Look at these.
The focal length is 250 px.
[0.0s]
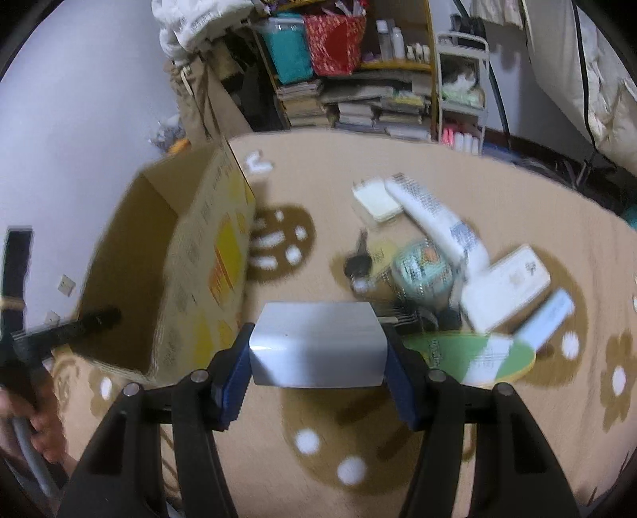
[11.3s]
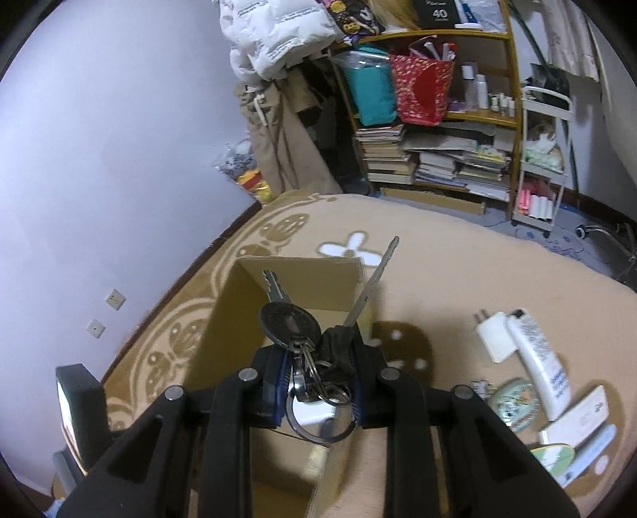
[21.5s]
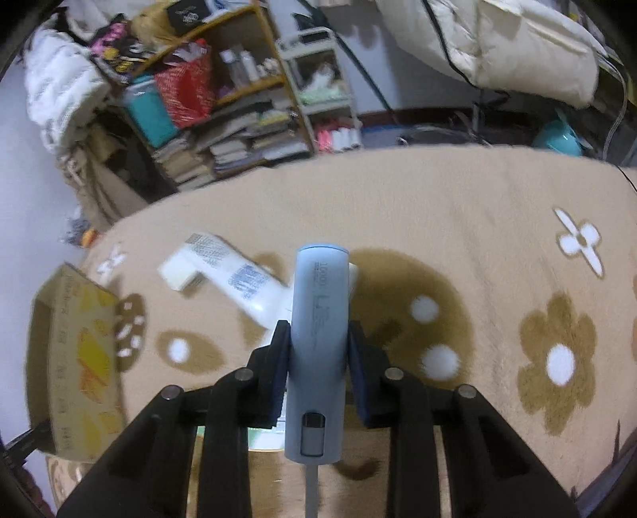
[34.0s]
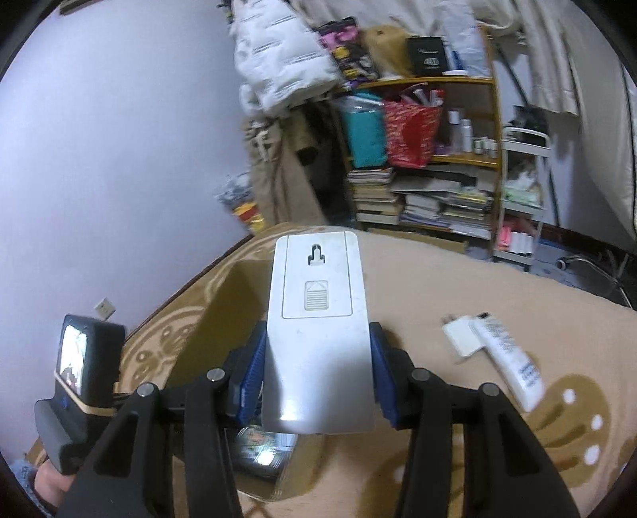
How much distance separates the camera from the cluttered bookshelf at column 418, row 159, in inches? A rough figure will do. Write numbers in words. Thirty-one inches
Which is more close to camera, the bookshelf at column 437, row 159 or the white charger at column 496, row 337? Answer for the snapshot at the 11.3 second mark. The white charger
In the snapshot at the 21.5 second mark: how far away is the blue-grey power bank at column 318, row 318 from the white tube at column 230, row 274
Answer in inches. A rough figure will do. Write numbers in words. Five inches
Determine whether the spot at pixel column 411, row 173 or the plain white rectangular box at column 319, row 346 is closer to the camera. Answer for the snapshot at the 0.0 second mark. The plain white rectangular box at column 319, row 346
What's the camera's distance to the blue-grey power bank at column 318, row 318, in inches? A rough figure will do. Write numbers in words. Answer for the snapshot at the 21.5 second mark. Four inches
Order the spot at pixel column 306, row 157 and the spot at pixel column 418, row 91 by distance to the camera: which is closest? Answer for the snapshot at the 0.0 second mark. The spot at pixel column 306, row 157
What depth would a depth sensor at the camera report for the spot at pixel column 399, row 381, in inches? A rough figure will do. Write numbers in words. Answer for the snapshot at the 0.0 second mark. Three inches
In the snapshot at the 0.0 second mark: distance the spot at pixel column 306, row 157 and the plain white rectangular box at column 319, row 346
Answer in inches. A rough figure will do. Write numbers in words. Thirteen inches
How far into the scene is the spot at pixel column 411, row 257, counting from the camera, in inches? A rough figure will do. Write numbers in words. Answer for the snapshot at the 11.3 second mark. Thirteen inches
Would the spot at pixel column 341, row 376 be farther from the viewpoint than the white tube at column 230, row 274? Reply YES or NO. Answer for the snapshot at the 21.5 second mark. NO
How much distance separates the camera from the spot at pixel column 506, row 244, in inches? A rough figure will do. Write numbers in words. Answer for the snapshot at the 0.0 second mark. Eight inches
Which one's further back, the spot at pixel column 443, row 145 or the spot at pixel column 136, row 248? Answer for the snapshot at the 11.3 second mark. The spot at pixel column 136, row 248
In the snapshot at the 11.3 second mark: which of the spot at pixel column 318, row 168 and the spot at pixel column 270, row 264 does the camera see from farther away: The spot at pixel column 318, row 168
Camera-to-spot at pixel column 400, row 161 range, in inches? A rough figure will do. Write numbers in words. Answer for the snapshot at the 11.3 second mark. Thirty-seven inches
